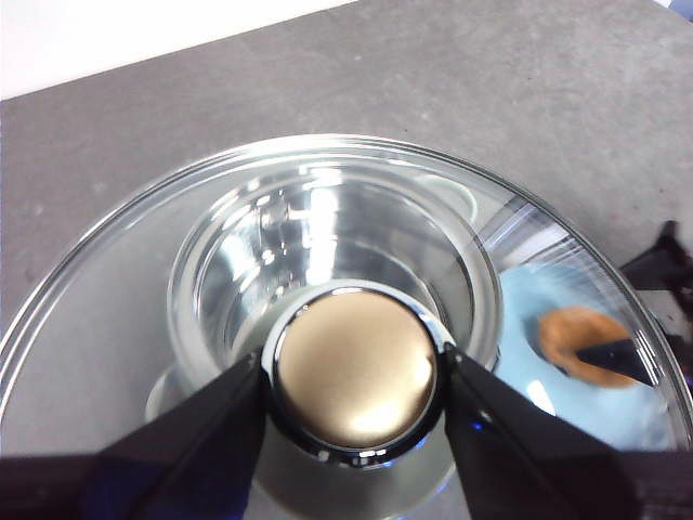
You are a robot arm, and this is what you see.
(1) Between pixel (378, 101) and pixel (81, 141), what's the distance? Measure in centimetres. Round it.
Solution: 38 cm
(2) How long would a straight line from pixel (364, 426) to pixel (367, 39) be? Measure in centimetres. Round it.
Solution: 74 cm
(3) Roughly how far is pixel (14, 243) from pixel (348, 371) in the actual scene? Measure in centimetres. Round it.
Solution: 54 cm
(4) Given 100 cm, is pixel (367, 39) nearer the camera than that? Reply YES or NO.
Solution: YES
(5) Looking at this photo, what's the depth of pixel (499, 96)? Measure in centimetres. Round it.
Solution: 69 cm
